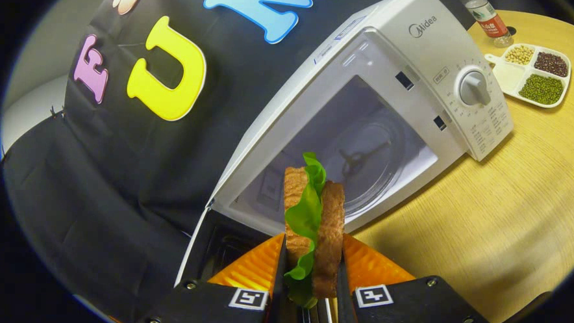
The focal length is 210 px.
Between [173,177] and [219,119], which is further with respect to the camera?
[173,177]

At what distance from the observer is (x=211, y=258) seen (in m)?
0.214

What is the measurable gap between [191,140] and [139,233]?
31.27 inches

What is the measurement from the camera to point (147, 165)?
68.9cm

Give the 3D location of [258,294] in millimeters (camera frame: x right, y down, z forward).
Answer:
(-13, 61, 69)

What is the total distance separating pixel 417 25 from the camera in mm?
109

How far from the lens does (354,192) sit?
1.045 ft

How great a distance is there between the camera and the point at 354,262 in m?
0.098

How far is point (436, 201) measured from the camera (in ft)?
0.757

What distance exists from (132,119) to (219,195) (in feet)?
1.981

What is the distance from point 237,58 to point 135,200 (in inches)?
34.90

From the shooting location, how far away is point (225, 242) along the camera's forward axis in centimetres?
24.6

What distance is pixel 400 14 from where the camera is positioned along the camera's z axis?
10.6cm

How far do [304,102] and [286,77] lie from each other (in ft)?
1.161

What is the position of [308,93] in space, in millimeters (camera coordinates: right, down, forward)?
(19, -68, 176)

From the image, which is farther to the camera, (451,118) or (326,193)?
(451,118)

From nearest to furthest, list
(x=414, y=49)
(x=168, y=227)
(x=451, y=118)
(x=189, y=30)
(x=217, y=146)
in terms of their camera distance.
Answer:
1. (x=414, y=49)
2. (x=451, y=118)
3. (x=189, y=30)
4. (x=217, y=146)
5. (x=168, y=227)

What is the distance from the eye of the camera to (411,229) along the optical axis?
238 mm

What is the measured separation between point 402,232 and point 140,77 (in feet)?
2.663

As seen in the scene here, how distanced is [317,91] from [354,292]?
0.170 metres

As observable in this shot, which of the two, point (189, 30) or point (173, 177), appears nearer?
point (189, 30)

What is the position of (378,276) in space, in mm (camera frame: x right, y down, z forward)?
(42, 65, 80)

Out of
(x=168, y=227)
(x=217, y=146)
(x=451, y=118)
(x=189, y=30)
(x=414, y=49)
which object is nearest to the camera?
(x=414, y=49)
